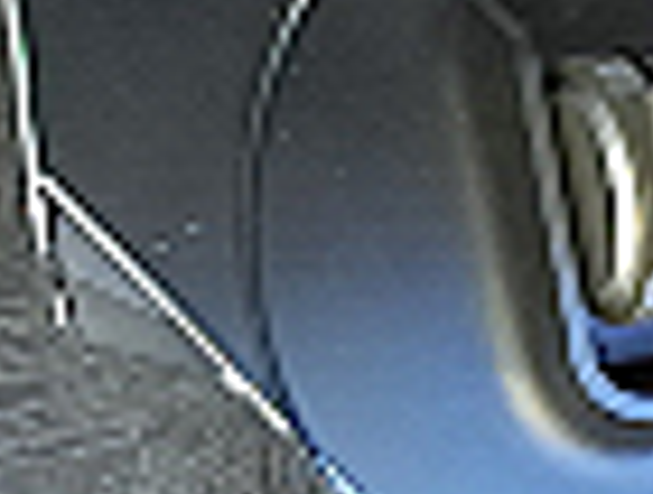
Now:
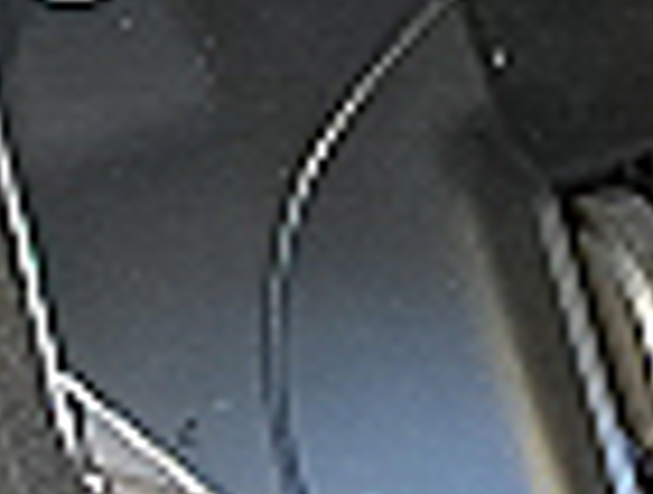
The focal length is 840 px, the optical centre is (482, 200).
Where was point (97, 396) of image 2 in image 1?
[77, 199]
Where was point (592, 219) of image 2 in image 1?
[570, 73]
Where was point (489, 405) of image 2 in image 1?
[456, 261]
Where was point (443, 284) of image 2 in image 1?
[422, 141]
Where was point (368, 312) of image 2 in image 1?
[346, 157]
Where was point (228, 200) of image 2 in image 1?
[221, 34]
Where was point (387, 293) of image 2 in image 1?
[366, 142]
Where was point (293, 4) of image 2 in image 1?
out of view
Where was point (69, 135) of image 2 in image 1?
out of view
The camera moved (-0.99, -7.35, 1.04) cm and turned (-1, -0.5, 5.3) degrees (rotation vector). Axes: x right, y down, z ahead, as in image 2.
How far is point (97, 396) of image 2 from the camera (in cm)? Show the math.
Same point in image 1: (77, 199)
Lens distortion: small
Corrected for the turn = (77, 199) rotated by (1, 0.5, -5.3) degrees = (87, 221)
Parallax in y = 221 - 396 = -175 px
Pixels from centre = 221 - 200 = 21 px
Depth = (focal length × move down - pixels from centre × move ahead) / parallax = (840 × (-7.35) - 21 × 1.04) / (-175) = (-6174 - 21.84) / (-175) = -6195.84 / (-175) = 35.4 cm
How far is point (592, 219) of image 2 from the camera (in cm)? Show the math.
Same point in image 1: (570, 73)
Lens distortion: small
Corrected for the turn = (570, 73) rotated by (1, 0.5, -5.3) degrees = (565, 50)
Parallax in y = 50 - 219 = -169 px
Pixels from centre = 50 - 200 = -150 px
Depth = (focal length × move down - pixels from centre × move ahead) / parallax = (840 × (-7.35) - (-150) × 1.04) / (-169) = (-6174 - (-156)) / (-169) = -6018 / (-169) = 35.6 cm
